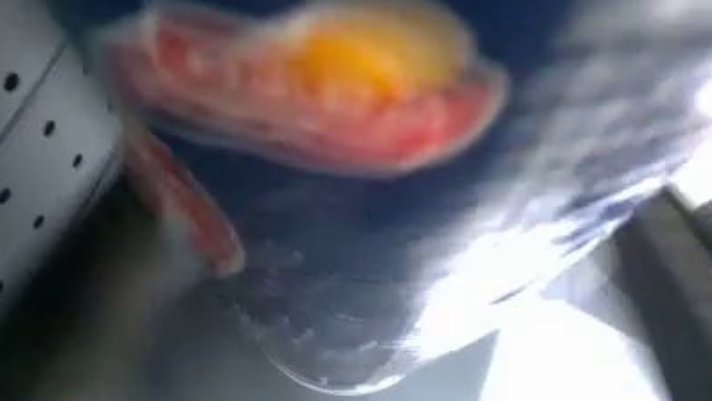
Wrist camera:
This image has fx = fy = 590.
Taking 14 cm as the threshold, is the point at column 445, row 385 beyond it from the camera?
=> yes
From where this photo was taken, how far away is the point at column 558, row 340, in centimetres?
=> That's 21 cm.
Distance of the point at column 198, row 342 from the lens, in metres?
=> Maybe 0.19 m.
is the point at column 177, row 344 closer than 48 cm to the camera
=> yes
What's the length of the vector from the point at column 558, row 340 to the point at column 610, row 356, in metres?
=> Close to 0.02 m.
